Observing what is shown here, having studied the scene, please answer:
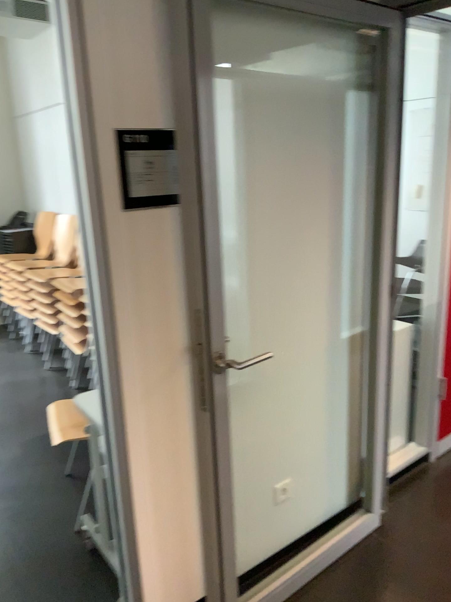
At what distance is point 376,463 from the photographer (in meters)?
2.20

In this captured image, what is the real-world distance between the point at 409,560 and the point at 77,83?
7.02 feet

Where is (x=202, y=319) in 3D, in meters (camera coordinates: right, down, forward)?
(-0.07, 0.06, 1.56)

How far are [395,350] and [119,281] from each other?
1.77 meters

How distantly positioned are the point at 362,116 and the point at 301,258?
567mm

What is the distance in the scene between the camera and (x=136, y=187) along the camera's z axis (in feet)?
4.54

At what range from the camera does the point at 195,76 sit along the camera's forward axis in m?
1.35

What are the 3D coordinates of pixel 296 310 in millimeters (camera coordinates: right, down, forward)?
(272, 35, 1920)

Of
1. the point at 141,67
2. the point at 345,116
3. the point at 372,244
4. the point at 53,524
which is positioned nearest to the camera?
the point at 141,67

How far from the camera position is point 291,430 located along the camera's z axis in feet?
6.70

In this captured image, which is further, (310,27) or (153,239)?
(310,27)

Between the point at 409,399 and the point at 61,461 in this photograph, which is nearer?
the point at 409,399

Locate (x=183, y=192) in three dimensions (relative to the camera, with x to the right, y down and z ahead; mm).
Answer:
(-117, -304, 1405)

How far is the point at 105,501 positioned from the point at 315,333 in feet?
3.86

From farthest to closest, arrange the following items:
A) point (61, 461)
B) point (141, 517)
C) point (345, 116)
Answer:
point (61, 461) → point (345, 116) → point (141, 517)

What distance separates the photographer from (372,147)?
1930 mm

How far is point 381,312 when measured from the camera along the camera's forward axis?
2.14 meters

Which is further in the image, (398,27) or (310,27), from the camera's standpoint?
(398,27)

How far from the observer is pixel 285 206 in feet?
5.79

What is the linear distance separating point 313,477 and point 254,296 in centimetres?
93

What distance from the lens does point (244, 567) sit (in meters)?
1.95

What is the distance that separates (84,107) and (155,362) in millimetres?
741

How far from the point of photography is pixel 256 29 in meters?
1.53
